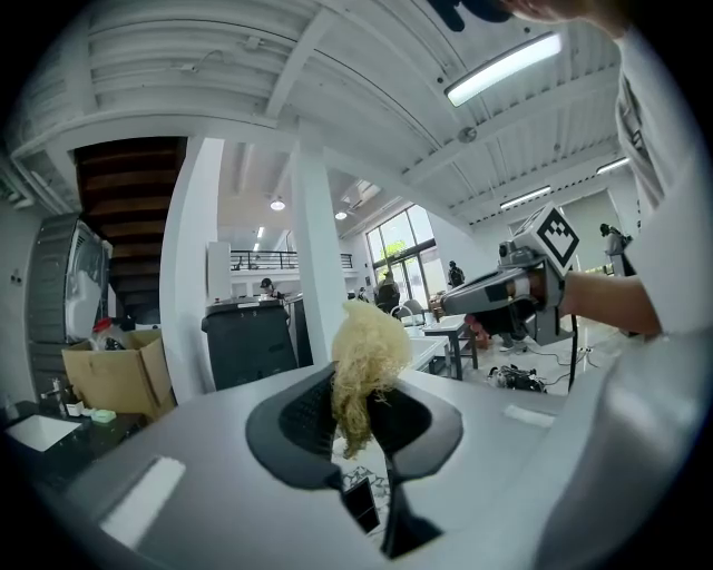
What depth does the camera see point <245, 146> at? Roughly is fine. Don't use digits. Eight feet
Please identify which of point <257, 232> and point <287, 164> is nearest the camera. Point <287, 164>
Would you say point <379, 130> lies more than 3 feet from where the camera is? Yes
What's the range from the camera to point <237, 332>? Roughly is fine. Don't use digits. Three feet
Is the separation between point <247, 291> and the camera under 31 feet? Yes
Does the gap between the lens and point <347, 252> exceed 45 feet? No
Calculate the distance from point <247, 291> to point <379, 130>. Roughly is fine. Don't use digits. Eighteen feet
